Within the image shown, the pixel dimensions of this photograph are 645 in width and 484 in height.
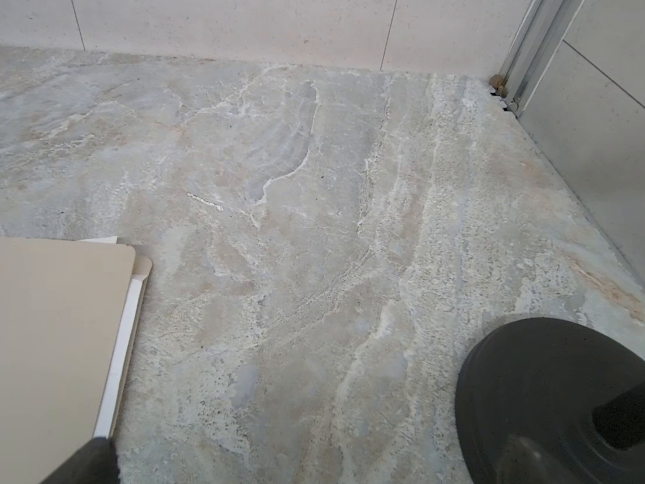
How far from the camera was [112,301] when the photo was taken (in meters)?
0.200

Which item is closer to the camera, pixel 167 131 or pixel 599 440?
pixel 599 440

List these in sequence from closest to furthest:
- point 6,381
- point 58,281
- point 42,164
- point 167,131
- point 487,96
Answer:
point 6,381, point 58,281, point 42,164, point 167,131, point 487,96

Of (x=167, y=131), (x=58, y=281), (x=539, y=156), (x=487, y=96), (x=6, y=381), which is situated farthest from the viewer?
(x=487, y=96)

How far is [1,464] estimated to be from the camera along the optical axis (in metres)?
0.151

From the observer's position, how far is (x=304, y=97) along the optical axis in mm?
359

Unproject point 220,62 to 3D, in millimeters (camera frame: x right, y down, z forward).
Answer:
(-103, -167, 381)

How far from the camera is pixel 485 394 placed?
177 mm

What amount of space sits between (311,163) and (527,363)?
18.6 centimetres

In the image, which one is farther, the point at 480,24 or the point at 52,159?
the point at 480,24

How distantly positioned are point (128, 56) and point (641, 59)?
0.431m

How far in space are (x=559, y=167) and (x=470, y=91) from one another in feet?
0.408

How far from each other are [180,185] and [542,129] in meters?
0.315

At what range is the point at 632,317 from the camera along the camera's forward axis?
250 mm

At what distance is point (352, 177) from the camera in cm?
29.3

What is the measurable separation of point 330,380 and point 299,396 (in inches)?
0.65

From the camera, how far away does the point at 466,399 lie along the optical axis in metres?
0.180

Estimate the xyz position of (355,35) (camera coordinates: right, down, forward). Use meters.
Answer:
(0.034, -0.208, 0.417)

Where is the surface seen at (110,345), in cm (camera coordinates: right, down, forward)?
(-10.2, 4.6, 18.5)

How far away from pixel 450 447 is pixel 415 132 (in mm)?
244

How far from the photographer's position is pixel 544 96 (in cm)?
35.5

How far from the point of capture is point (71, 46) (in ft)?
1.200

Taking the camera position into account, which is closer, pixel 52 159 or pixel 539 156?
pixel 52 159
